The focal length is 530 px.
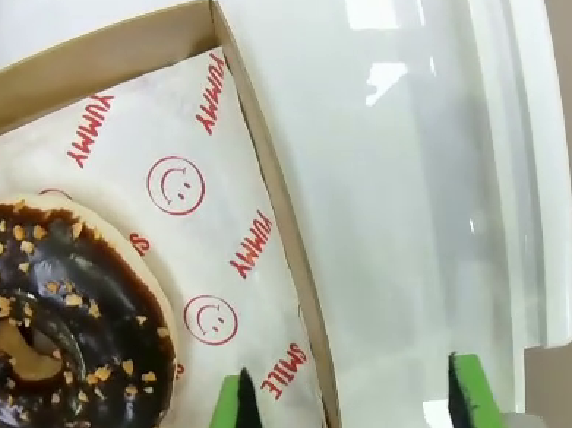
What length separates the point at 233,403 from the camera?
0.13 metres

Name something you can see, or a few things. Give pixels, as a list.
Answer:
- chocolate donut [44,336]

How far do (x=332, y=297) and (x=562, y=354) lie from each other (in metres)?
0.09

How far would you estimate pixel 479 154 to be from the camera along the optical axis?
14.8cm

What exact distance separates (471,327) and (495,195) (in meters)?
0.04

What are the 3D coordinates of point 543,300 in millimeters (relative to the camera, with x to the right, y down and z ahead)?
(81, 26, 152)

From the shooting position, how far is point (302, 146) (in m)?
0.15

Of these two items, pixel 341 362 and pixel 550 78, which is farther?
pixel 341 362

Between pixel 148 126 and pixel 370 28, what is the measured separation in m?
0.07

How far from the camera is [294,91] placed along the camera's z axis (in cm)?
14.2

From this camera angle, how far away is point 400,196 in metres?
0.15

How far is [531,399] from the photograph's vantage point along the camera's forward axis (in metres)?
0.17

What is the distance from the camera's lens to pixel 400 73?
5.53 inches

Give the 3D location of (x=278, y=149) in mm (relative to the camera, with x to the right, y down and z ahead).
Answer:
(-2, -18, 148)

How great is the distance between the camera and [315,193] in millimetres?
152

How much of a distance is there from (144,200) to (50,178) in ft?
0.11
